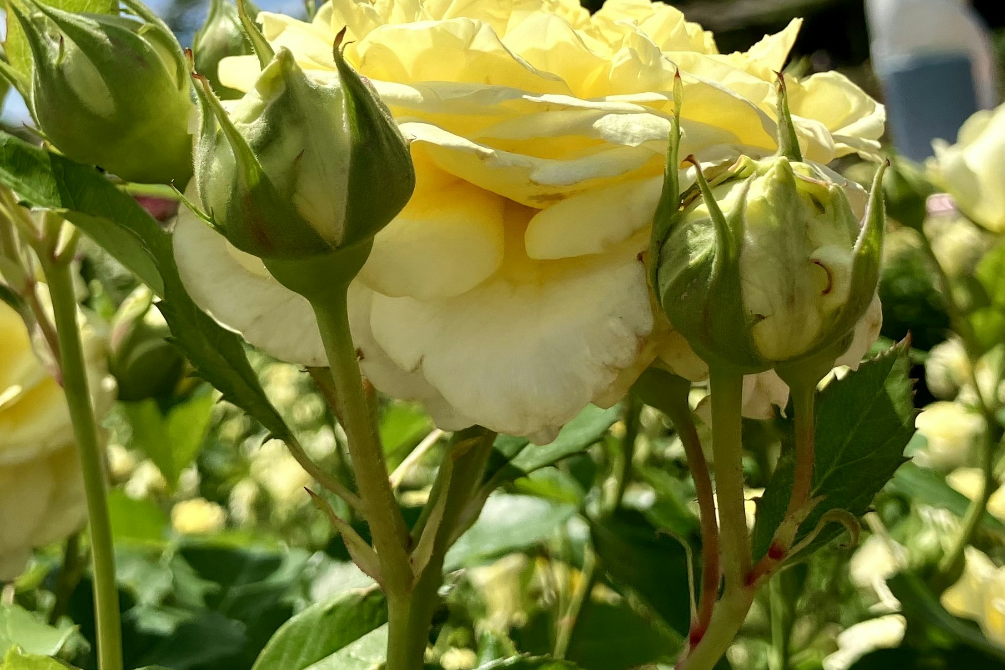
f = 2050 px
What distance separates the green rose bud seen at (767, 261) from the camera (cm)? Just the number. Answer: 25.4
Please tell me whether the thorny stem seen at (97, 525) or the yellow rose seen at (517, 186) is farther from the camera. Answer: thorny stem
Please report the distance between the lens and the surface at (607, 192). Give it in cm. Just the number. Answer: 26.8
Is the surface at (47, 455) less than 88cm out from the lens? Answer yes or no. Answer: Yes.
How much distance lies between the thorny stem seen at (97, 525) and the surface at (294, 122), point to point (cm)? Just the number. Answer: 12.6
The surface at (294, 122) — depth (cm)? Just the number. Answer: 25.6
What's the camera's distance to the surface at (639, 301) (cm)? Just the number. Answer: 26.5
